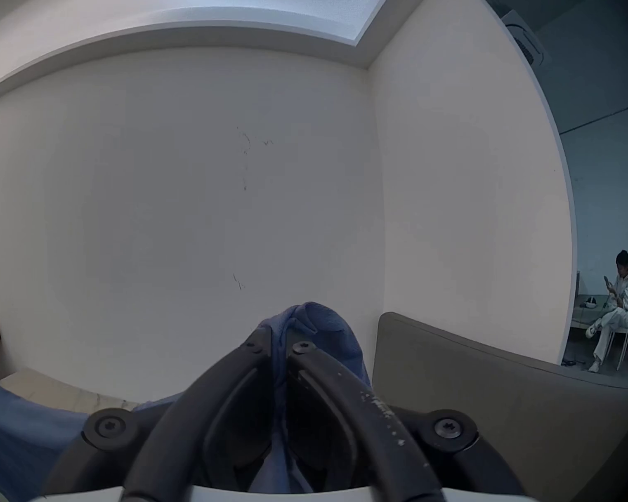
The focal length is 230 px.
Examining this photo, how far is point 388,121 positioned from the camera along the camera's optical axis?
1016mm

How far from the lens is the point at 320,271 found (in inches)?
40.41

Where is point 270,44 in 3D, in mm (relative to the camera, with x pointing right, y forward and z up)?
(-200, 926, 1120)

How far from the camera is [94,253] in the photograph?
0.714 meters

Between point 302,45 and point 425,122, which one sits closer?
point 425,122

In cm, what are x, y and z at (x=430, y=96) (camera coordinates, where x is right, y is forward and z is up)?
(48.4, 72.4, 58.8)

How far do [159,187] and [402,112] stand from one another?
1131mm

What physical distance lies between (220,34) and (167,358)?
1620mm

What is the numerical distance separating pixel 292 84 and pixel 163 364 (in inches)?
58.33

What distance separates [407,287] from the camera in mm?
960

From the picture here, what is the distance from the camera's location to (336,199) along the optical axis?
105.0 cm

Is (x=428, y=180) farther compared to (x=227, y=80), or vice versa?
(x=227, y=80)

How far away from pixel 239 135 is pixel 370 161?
25.78 inches

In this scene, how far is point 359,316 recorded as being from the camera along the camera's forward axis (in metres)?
1.085

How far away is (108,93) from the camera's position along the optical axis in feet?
2.246

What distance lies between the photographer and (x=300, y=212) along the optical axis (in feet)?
3.278

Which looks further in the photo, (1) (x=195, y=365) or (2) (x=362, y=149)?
(2) (x=362, y=149)

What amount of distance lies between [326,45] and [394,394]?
5.736 feet

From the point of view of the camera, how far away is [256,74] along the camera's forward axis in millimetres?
936

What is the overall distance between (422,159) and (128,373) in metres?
1.577

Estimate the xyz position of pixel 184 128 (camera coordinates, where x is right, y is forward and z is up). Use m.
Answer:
(-0.571, 0.836, 0.546)
